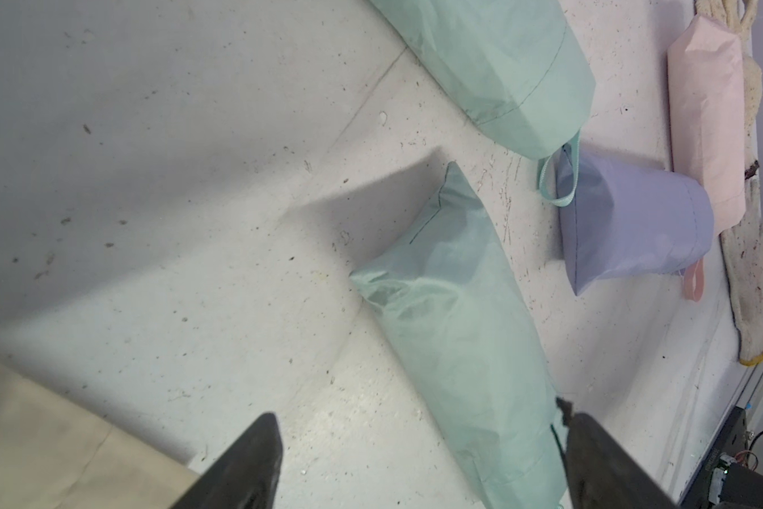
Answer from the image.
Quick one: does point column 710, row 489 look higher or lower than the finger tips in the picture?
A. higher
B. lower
B
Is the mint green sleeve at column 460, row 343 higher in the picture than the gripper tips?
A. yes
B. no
A
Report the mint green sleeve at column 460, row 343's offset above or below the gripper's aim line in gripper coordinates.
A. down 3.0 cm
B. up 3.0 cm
A
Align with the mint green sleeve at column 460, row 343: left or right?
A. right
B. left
A
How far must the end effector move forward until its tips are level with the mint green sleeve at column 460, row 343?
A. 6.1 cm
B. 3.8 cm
A
